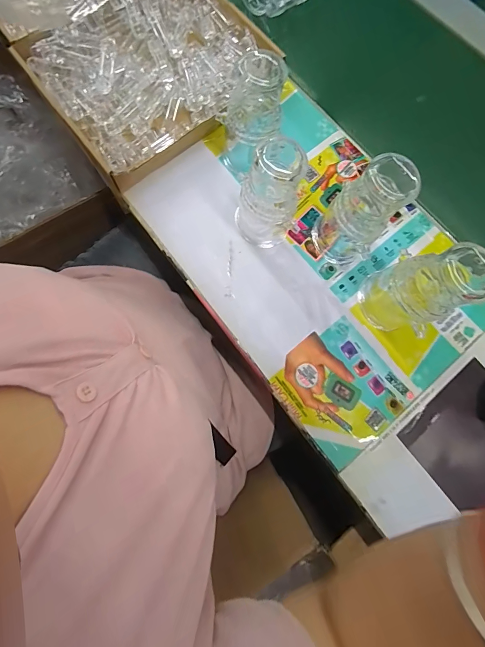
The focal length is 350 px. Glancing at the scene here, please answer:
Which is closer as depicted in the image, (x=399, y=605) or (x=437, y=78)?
(x=399, y=605)

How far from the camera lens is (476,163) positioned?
76.6cm

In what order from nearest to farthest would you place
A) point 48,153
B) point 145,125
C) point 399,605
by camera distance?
point 399,605
point 145,125
point 48,153

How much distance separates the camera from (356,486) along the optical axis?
1.526ft

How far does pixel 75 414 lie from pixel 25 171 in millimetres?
594

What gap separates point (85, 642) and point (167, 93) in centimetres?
54.5

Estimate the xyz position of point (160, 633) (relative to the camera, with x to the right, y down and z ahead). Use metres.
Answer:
(-0.046, 0.162, 0.227)

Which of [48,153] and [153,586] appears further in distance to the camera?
[48,153]

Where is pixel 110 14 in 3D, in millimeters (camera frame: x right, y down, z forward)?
(-204, -475, 433)

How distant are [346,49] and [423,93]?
0.207m

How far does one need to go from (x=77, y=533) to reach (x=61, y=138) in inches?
28.06

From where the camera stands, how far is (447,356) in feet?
1.572

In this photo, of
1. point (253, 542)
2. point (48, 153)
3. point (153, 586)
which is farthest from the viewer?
point (48, 153)

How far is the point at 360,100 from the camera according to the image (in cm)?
77.4

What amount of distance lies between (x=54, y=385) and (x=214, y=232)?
1.022 ft

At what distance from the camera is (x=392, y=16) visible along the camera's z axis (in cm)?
61.7

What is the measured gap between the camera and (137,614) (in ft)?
0.738

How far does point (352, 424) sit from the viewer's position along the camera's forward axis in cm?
46.7

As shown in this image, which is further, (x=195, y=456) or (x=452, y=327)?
(x=452, y=327)

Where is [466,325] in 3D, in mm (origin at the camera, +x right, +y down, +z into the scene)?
(297, -7, 484)

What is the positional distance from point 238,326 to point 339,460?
7.80 inches

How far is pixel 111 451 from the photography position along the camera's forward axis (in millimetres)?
261

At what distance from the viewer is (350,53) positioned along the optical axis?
694mm
